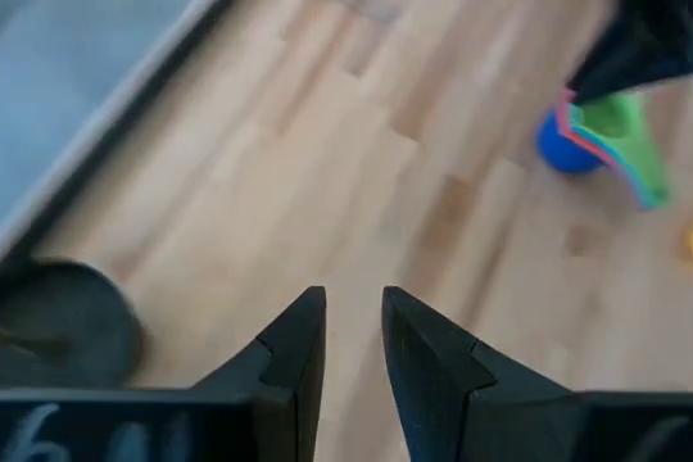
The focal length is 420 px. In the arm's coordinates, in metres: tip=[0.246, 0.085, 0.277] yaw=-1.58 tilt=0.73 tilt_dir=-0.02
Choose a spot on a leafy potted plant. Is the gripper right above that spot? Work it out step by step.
Leafy potted plant: pixel (45, 333)
Spot straight below the gripper: (329, 375)
Error right in the picture: about -0.210 m
Error up in the picture: about 0.023 m
Picture right, in the arm's axes = (cos(yaw), sin(yaw)) = (cos(-1.58), sin(-1.58)) = (-0.009, -1.000)
Picture up, in the arm's axes = (-sin(yaw), cos(yaw)) = (1.000, -0.009)
Move = error right * picture right + error up * picture up = -0.210 * (-0.009, -1.000) + 0.023 * (1.000, -0.009) = (0.025, 0.210) m
Target = tip + move = (0.246, 0.085) + (0.025, 0.210) = (0.271, 0.295) m
Distance to move = sqrt(0.025^2 + 0.210^2) = 0.211 m
Lined up (within 0.02 m)? 0.211 >= 0.02, so no
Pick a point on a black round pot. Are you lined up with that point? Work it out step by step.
Black round pot: pixel (54, 300)
Spot straight below the gripper: (329, 375)
Error right in the picture: about -0.209 m
Error up in the picture: about 0.047 m
Picture right, in the arm's axes = (cos(yaw), sin(yaw)) = (cos(-1.58), sin(-1.58)) = (-0.009, -1.000)
Picture up, in the arm's axes = (-sin(yaw), cos(yaw)) = (1.000, -0.009)
Move = error right * picture right + error up * picture up = -0.209 * (-0.009, -1.000) + 0.047 * (1.000, -0.009) = (0.049, 0.209) m
Target = tip + move = (0.246, 0.085) + (0.049, 0.209) = (0.295, 0.294) m
Distance to move = sqrt(0.049^2 + 0.209^2) = 0.215 m
Lined up (within 0.02 m)? 0.215 >= 0.02, so no
